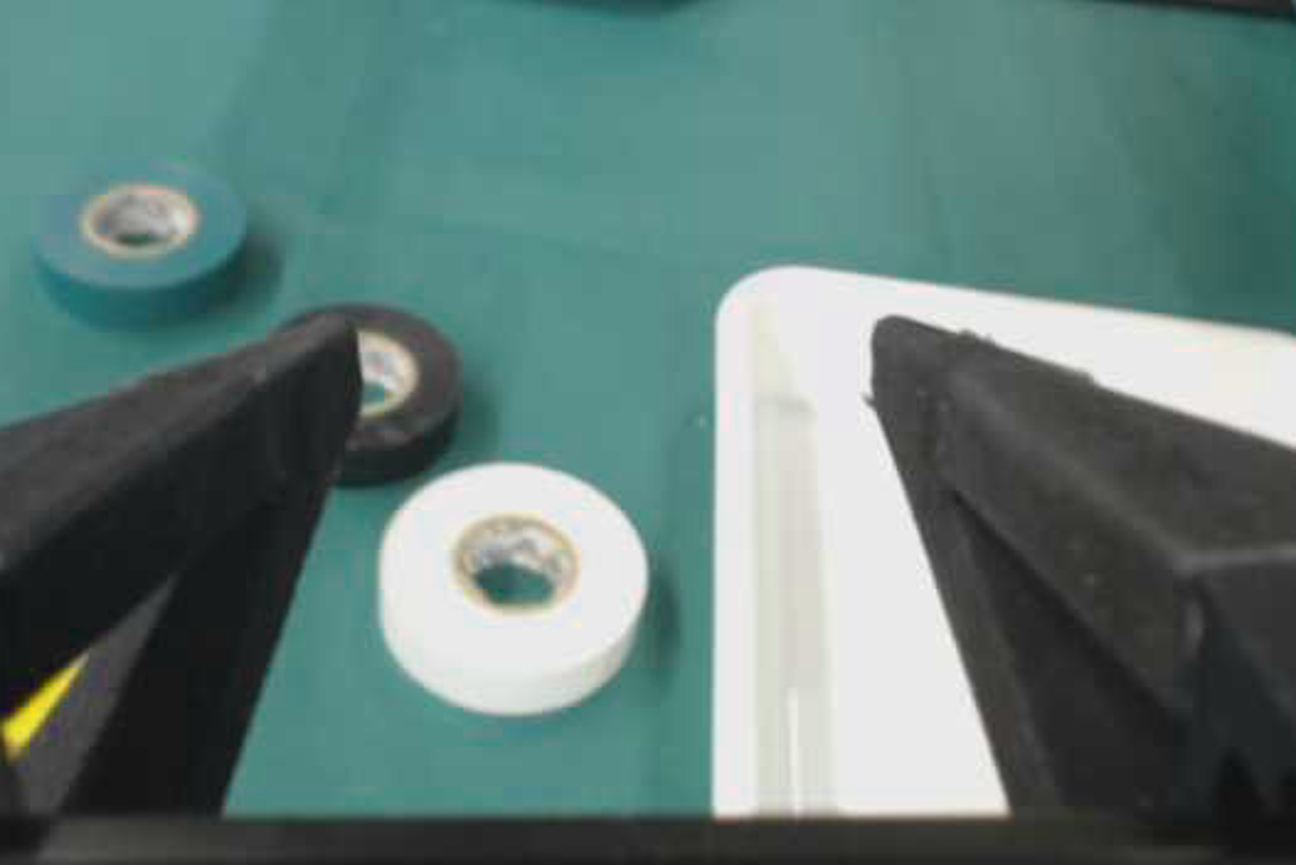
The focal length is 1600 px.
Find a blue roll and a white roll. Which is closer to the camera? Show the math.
Blue roll: at (136, 247), depth ≈ 54.1 cm
White roll: at (503, 656), depth ≈ 43.3 cm
Comparison: 43.3 < 54.1
Closer to the camera: white roll
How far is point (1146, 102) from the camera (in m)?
0.750
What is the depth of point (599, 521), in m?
0.474
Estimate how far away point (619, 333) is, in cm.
56.7
